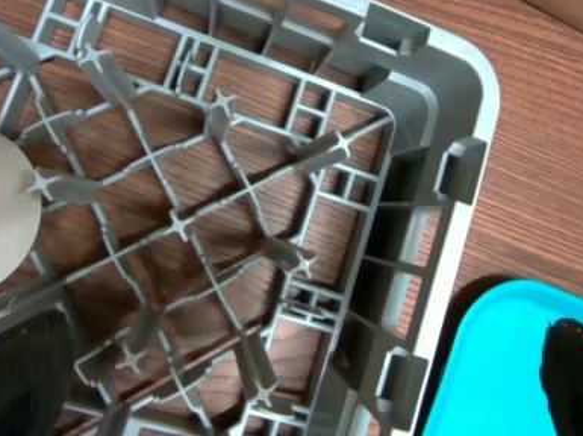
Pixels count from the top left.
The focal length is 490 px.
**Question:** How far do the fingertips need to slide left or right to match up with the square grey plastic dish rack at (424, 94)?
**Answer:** For the square grey plastic dish rack at (424, 94): 6.0 cm right.

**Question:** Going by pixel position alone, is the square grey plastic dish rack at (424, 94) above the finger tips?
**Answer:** Yes.

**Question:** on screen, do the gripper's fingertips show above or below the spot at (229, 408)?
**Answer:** In the picture, the gripper's fingertips are above the spot at (229, 408).

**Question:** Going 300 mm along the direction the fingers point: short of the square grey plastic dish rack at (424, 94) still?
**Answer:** No

